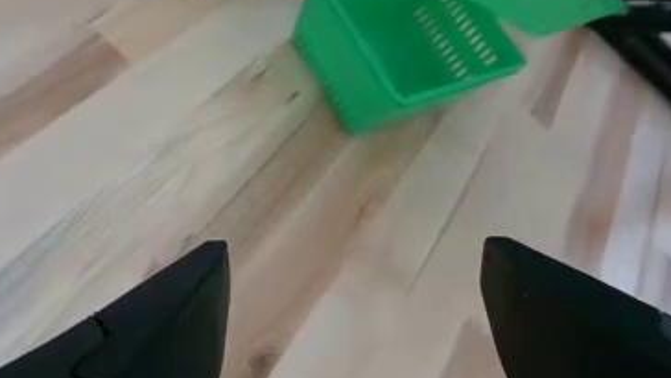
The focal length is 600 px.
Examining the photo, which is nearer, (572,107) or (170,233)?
(170,233)

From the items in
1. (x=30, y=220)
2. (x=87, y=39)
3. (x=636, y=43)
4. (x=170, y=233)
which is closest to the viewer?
(x=30, y=220)

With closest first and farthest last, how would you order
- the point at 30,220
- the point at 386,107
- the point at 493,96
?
1. the point at 30,220
2. the point at 386,107
3. the point at 493,96

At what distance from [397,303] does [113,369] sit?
12.66 inches

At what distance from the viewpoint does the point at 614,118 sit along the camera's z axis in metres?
0.62

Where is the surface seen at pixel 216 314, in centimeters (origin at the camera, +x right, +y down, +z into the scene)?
(-1.9, 2.0, 9.4)

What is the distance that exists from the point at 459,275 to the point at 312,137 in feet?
0.45

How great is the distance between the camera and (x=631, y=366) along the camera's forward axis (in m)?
0.07

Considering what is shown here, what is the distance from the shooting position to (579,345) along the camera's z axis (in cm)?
7.8

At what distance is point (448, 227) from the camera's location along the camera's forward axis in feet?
1.40

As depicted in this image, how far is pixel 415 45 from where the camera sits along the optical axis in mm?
494

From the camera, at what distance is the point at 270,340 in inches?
12.55

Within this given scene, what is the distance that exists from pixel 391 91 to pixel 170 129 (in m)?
0.14

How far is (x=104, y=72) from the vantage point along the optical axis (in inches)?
13.35

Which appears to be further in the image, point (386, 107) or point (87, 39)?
point (386, 107)

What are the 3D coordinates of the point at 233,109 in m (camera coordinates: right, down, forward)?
(-0.065, -0.050, 0.375)

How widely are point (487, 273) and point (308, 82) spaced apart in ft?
1.08

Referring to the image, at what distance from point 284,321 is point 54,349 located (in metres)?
0.27

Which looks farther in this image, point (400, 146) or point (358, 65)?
point (400, 146)

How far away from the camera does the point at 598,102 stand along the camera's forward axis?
0.62m

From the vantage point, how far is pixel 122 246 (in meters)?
0.30

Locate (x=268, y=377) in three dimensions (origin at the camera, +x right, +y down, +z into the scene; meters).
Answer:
(-0.035, 0.096, 0.309)
